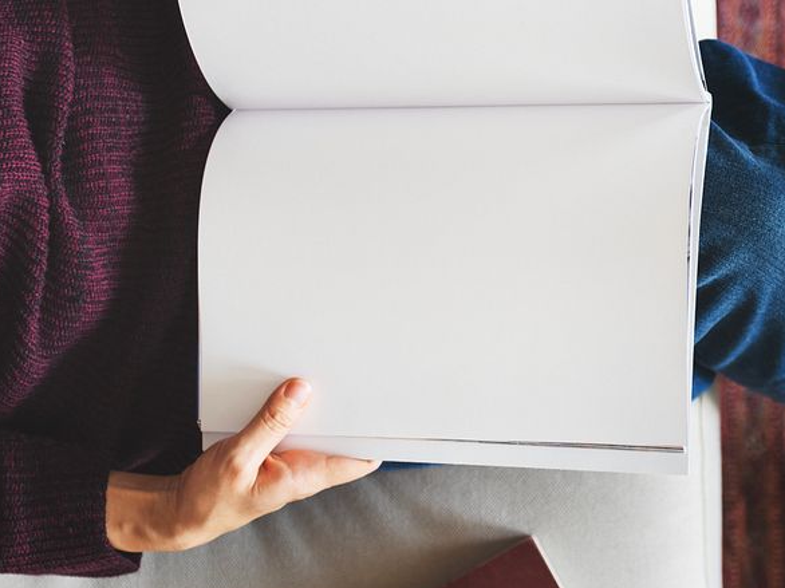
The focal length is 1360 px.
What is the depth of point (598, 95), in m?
0.756
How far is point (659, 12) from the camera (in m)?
0.706
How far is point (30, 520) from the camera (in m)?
0.816
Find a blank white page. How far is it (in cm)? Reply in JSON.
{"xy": [453, 269], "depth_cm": 74.7}
